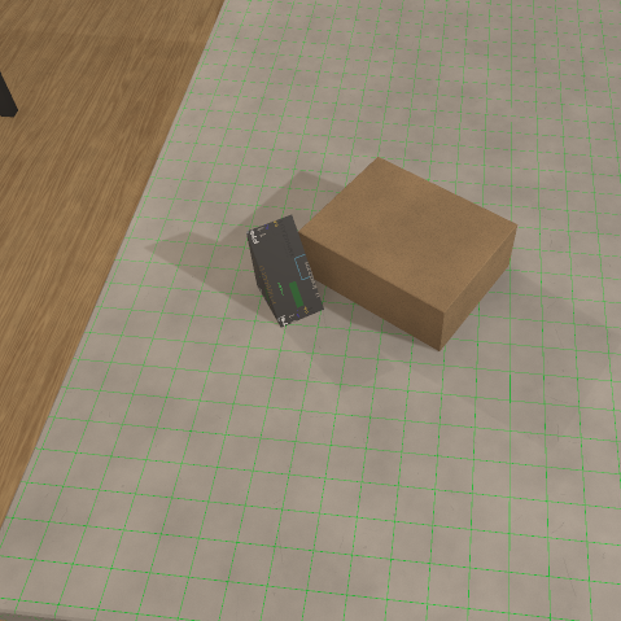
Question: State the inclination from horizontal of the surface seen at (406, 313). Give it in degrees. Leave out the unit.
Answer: 90

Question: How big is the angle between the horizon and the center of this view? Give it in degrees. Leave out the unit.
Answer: 53

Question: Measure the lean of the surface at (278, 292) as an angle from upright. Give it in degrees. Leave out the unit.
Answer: 36

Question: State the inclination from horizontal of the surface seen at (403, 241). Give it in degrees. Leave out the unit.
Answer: 0

